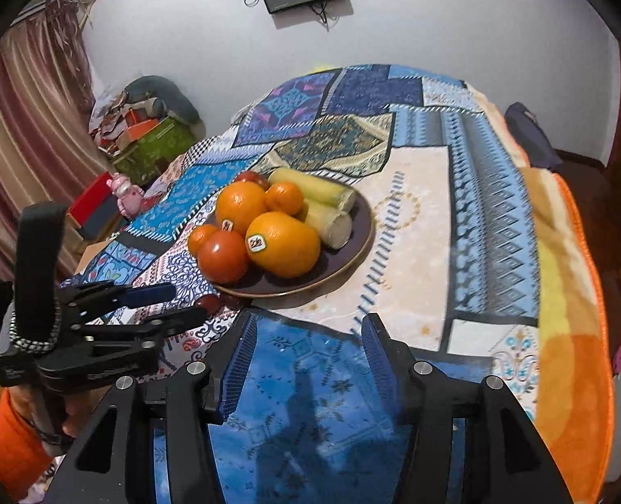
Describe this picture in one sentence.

A gripper reaches over a bed with a patchwork cover, where a dark round dish holds fruit and vegetables, while another gripper held by a person is at the left.

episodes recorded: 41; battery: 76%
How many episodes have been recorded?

41 episodes

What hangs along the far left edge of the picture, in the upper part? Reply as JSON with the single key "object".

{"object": "curtain"}

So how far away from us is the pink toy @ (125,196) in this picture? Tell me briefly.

The camera is 82.2 centimetres from the pink toy @ (125,196).

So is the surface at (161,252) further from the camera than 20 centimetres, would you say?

Yep.

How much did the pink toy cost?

The photo can't tell.

